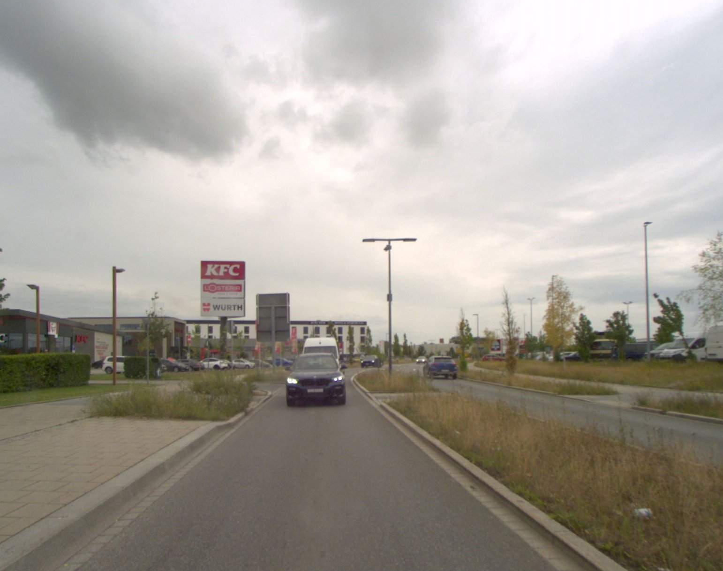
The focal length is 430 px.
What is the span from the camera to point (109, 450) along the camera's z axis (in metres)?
6.11

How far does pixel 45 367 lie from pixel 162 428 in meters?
11.6

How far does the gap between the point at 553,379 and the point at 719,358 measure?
988 centimetres

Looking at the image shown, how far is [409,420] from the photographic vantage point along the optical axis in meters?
9.40

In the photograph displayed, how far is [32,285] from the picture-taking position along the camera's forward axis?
25.4 metres

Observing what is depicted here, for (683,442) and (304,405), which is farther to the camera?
(304,405)

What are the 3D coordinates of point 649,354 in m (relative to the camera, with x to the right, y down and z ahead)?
(20.82, 5.30, 33.25)

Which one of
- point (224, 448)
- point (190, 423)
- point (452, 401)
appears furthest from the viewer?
point (452, 401)

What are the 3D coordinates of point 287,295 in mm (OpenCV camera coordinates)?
(-5602, 824, 31242)

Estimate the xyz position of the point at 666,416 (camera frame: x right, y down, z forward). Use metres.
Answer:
(8.00, 3.56, 11.79)

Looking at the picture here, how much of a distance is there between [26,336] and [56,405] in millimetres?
43715

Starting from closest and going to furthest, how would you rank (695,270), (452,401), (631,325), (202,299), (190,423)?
(190,423) → (452,401) → (695,270) → (631,325) → (202,299)

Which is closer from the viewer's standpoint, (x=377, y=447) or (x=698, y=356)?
(x=377, y=447)

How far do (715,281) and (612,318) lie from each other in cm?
1747

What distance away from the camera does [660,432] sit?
9.39 m

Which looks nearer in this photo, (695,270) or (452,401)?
(452,401)

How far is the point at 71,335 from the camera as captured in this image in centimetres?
5219

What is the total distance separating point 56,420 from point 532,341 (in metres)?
69.5

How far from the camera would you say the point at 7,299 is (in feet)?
38.5

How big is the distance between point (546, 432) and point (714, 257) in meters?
19.2

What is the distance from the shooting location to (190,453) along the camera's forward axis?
6299 mm

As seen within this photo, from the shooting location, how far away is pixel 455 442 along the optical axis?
7057 mm

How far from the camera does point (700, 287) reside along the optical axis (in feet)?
69.2
